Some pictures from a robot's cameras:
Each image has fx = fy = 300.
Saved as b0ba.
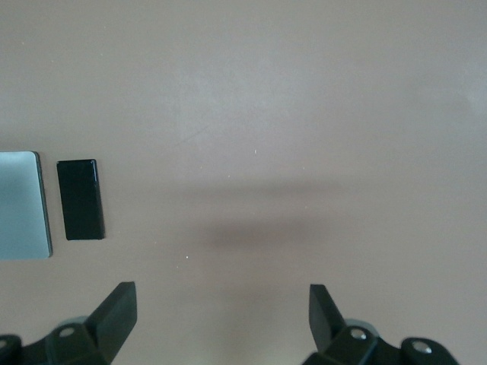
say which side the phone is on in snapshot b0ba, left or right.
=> left
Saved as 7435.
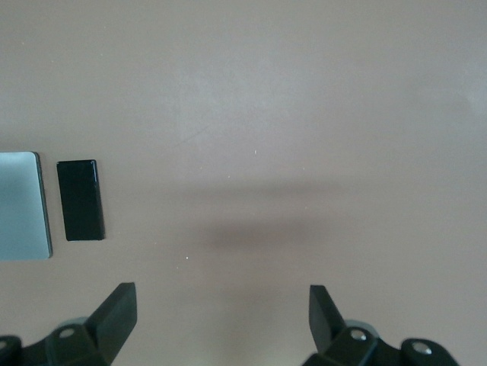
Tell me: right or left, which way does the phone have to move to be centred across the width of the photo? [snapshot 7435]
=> right
